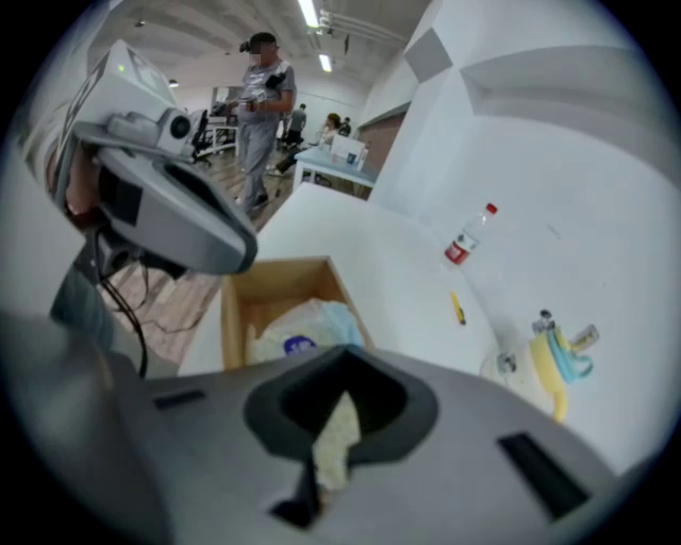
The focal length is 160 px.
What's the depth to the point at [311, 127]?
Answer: 404.7cm
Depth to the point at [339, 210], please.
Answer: 48.5cm
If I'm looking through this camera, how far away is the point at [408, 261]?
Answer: 40.5cm
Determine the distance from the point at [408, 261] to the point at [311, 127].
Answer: 590.1cm
